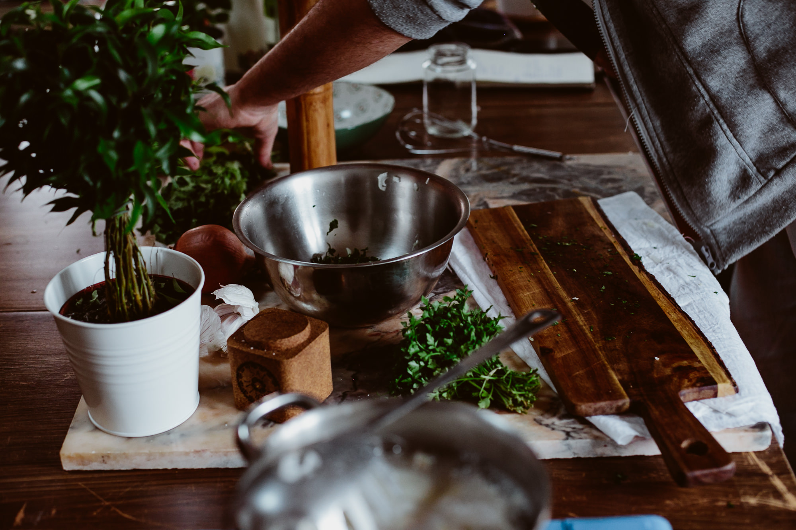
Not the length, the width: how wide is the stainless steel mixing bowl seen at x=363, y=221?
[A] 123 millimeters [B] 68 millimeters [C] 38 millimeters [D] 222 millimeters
[D] 222 millimeters
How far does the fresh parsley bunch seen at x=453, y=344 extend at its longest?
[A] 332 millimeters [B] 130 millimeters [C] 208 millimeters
[B] 130 millimeters
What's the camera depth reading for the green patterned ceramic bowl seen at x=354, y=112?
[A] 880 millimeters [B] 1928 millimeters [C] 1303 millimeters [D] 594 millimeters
[C] 1303 millimeters
